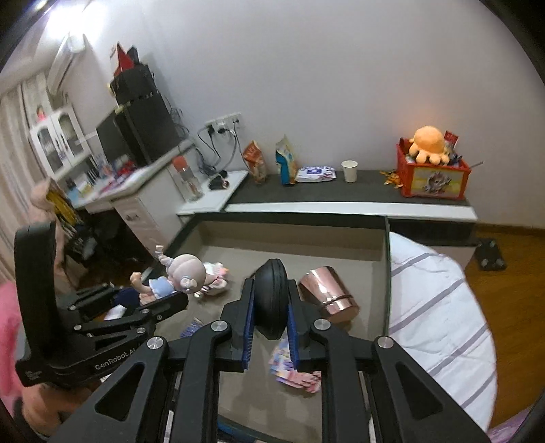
(1) Say the depth of the black wheel at [271, 300]. Use centimetres. Answer in JSON.
Solution: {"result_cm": 9.8}
(2) Would the black wheel at [271, 300] make it through a 3.1 cm-wide passage? Answer in JSON.
Solution: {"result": true}
(3) Give the 3D distance separating the black wheel at [271, 300] and the copper cup at [328, 296]. Use centimetres. Answer in JSON.
Solution: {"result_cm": 8.9}
